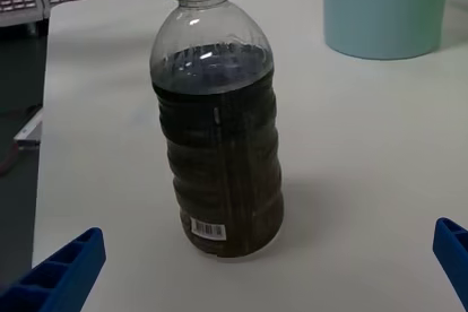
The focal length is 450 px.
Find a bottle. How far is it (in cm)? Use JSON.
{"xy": [211, 78], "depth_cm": 22.2}
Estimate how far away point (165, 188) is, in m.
0.35
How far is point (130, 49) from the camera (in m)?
0.62
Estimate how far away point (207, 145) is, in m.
0.24
